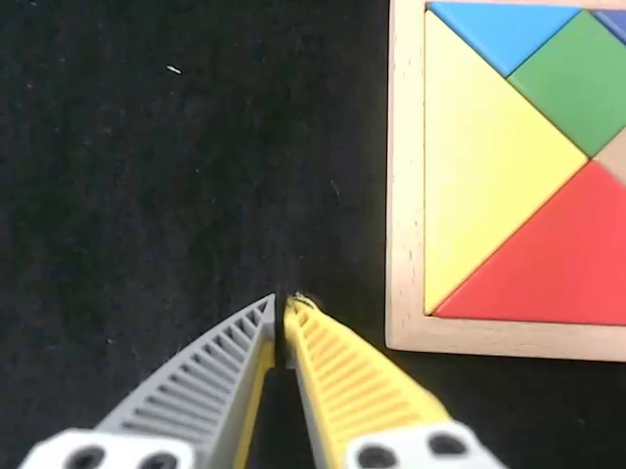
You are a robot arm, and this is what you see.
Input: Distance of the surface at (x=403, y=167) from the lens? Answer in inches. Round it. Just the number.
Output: 5
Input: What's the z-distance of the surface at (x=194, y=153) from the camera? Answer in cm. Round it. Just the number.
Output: 14
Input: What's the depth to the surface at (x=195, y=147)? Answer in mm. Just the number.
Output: 143
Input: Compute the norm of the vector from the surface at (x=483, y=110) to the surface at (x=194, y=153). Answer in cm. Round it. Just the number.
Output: 9
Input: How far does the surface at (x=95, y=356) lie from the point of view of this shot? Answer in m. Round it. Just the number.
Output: 0.14
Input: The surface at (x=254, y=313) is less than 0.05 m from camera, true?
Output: no
